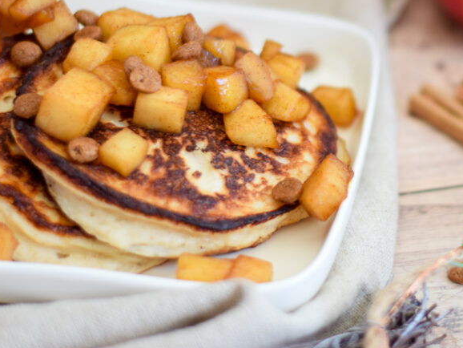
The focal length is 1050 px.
Not the pixel distance, the real one: how far is the golden pancake at [176, 176] from the caramelized apple cube at [73, 104]? -> 3.8 centimeters
Pixel [271, 247] from pixel [448, 106], distance? -> 12.4 centimeters
Camera-to-caramelized apple cube at [73, 104] range? -> 31.0 centimeters
Of the two, pixel [68, 236] and pixel [448, 106], which one is farther back? -> Pixel [448, 106]
